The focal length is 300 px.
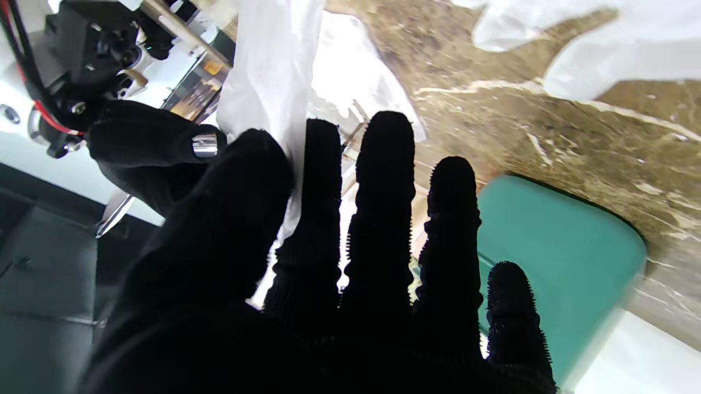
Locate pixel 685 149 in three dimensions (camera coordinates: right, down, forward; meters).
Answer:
(0.170, -0.027, 0.150)

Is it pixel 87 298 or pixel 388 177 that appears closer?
pixel 388 177

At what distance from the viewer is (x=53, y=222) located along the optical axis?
287.3 centimetres

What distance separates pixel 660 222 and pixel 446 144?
0.688ft

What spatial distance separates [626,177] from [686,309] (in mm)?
249

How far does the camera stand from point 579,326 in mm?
232

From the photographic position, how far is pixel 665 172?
0.173 m

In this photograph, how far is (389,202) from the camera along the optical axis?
0.340 feet

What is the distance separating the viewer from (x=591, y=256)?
236 millimetres

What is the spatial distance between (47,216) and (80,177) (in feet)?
1.621

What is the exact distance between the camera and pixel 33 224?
272.7cm

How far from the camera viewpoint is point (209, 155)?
18.0 cm

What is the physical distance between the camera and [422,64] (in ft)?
0.825

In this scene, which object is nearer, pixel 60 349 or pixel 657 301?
pixel 657 301

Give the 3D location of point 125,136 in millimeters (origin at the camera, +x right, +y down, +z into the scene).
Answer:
(-141, -40, 182)

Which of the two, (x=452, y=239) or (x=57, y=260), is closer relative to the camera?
(x=452, y=239)

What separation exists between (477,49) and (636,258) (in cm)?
21.9

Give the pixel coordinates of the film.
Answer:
(274, 71)
